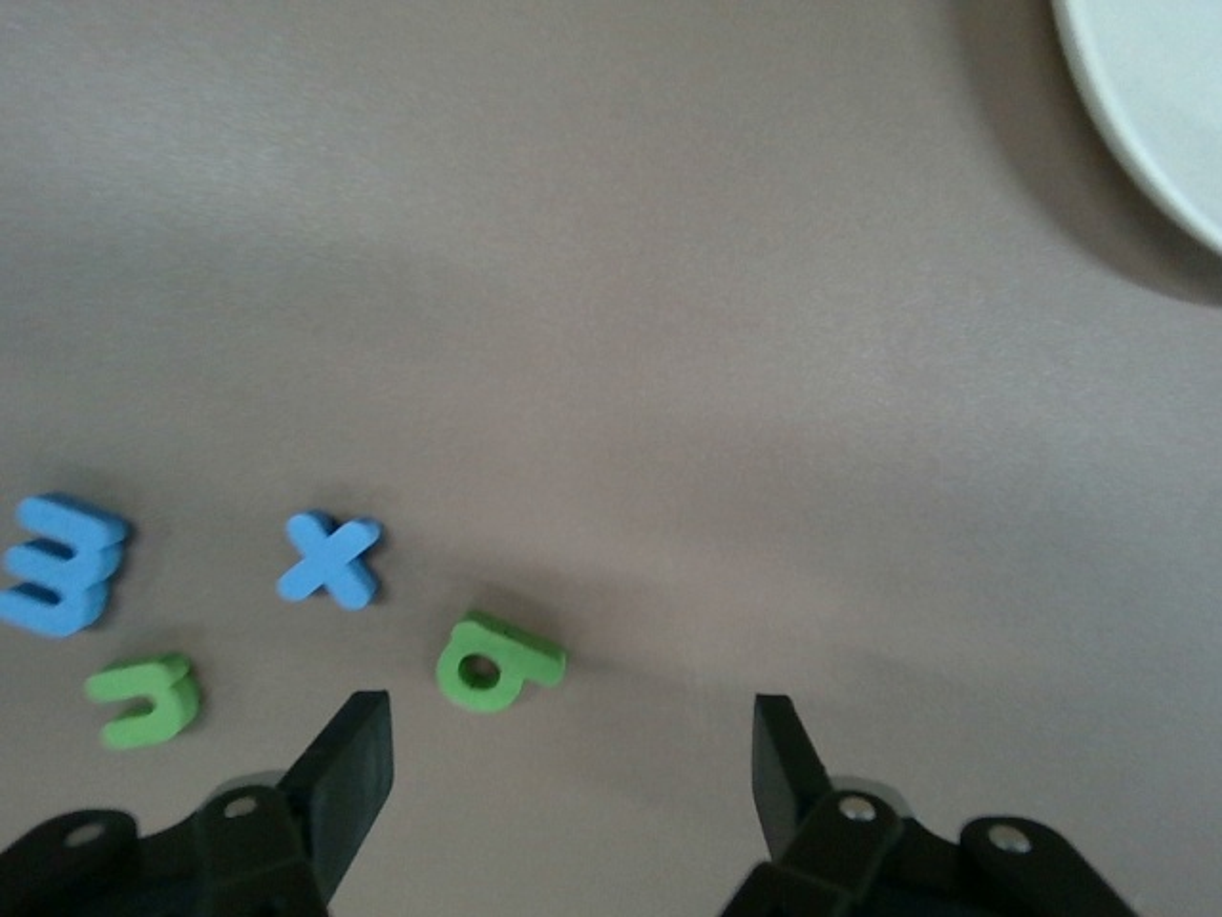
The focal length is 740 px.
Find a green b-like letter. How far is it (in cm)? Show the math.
Pixel: (489, 658)
Opposite edges: (481, 711), (518, 629)
Span in pixels = √((518 - 481)² + (711 - 629)²) = 90 px
Actual span ≈ 2.5 cm
Distance = focal length · actual span / span in pixels = 740 · 2.5 / 90 = 20.6 cm
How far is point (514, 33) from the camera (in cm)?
17.9
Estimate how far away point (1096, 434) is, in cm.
19.7
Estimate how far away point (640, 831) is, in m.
0.218
